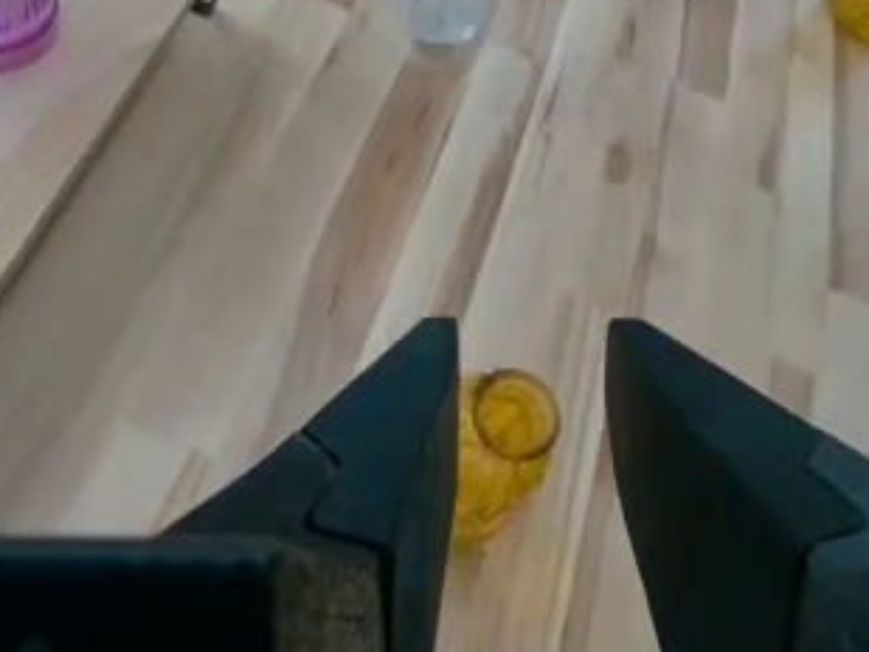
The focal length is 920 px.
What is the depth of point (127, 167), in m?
0.47
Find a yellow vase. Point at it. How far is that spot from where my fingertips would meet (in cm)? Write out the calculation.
Where the fingertips would meet: pixel (545, 361), depth ~ 11.0 cm
Yellow vase: pixel (507, 422), depth ~ 34.5 cm
Forward = object depth - fingertip depth = 34.5 - 11.0 = 23.5 cm
Right of the fingertips ~ 0.7 cm
Down from the fingertips ~ 6.4 cm
Straight-line distance = sqrt(forward**2 + right**2 + down**2) = sqrt(23.5**2 + 0.7**2 + 6.4**2) = 24.4 cm
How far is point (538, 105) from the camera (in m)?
0.59
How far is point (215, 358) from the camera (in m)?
0.43
